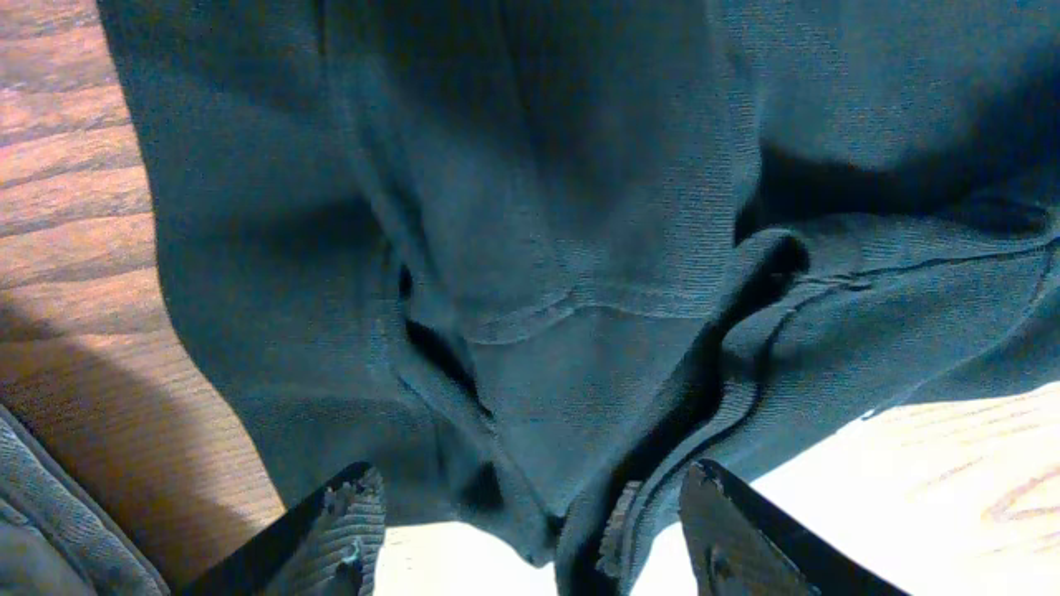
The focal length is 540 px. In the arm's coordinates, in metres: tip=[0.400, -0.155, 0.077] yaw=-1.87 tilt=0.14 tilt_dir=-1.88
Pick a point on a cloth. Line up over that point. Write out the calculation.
Cloth: pixel (68, 553)
Spot straight below the gripper: (494, 286)
Offset right in the picture: about -0.148 m
Offset up in the picture: about -0.089 m
Picture right, in the arm's axes = (cos(yaw), sin(yaw)) = (cos(-1.87), sin(-1.87)) = (-0.295, -0.956)
Picture up, in the arm's axes = (-sin(yaw), cos(yaw)) = (0.956, -0.295)
Move = offset right * picture right + offset up * picture up = -0.148 * (-0.295, -0.956) + (-0.089) * (0.956, -0.295) = (-0.041, 0.168) m
Goal = tip + move = (0.400, -0.155) + (-0.041, 0.168) = (0.359, 0.013) m
Length of the move = sqrt((-0.041)^2 + 0.168^2) = 0.173 m
Lined up before moving (within 0.02 m)? 0.173 >= 0.02, so no
